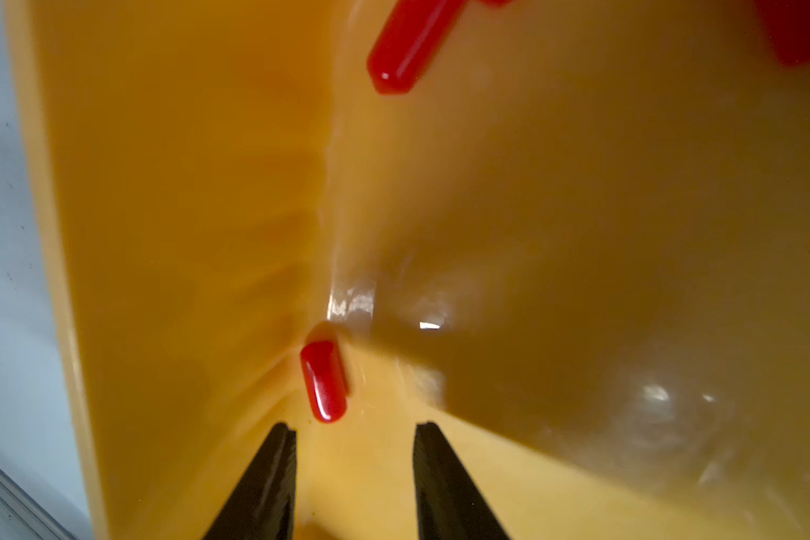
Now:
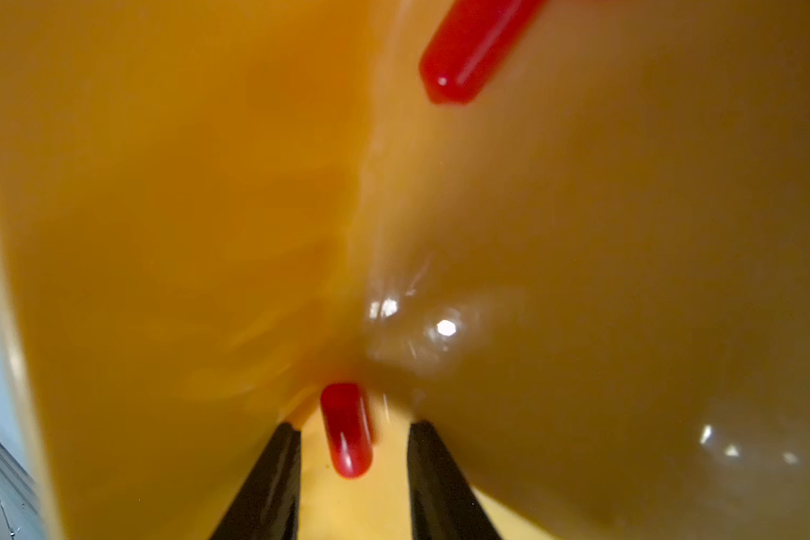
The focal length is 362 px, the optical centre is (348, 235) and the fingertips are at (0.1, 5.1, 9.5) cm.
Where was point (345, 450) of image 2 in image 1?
[322, 396]
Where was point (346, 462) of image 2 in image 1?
[324, 407]
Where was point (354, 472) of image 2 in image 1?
[331, 416]
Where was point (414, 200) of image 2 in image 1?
[372, 177]
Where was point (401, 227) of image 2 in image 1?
[364, 201]
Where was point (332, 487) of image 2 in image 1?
[316, 439]
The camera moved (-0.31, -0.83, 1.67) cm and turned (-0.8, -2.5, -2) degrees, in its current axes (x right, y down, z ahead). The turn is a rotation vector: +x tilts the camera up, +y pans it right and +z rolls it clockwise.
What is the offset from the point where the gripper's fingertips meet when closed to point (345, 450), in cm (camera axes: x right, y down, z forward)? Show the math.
Same point in image 1: (322, 396)
Lens distortion: small
Without the rotation = (322, 396) rotated by (0.8, 2.5, 2) degrees = (332, 389)
Parallax in y = 389 − 450 = -61 px
Pixels from centre = 389 − 235 = 154 px
Depth = (focal length × move down − pixels from centre × move ahead) ÷ parallax = (362 × (-0.83) − 154 × 1.67) ÷ (-61) = (-300.46 − 257.18) ÷ (-61) = -557.64 ÷ (-61) = 9.1 cm
Right of the camera ≈ -0.1 cm
Down from the camera ≈ 5.1 cm
Offset = (right, down, depth) − fingertips = (-0.1, 5.1, 9.1) − (0.1, 5.1, 9.5) = (-0.2, 0.0, -0.4) cm
Would closing now pinch that exact spot? yes
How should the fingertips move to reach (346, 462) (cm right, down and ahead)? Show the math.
Same point in image 1: (324, 407)
Lens distortion: small
Without the rotation = (324, 407) rotated by (0.8, 2.5, 2) degrees = (334, 400)
Parallax in y = 400 − 462 = -62 px
Pixels from centre = 400 − 235 = 165 px
Depth = (focal length × move down − pixels from centre × move ahead) ÷ parallax = (362 × (-0.83) − 165 × 1.67) ÷ (-62) = (-300.46 − 275.55) ÷ (-62) = -576.01 ÷ (-62) = 9.3 cm
Right of the camera ≈ -0.1 cm
Down from the camera ≈ 5.5 cm
Offset = (right, down, depth) − fingertips = (-0.1, 5.5, 9.3) − (0.1, 5.1, 9.5) = (-0.2, 0.4, -0.2) cm
Would closing now pinch that exact spot? yes
